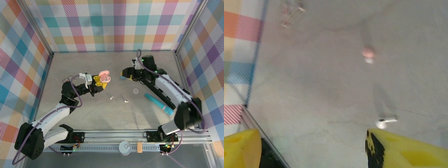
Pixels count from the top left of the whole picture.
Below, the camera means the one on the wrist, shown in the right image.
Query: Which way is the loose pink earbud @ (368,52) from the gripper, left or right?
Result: right
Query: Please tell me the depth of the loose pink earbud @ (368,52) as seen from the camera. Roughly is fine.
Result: 328 mm
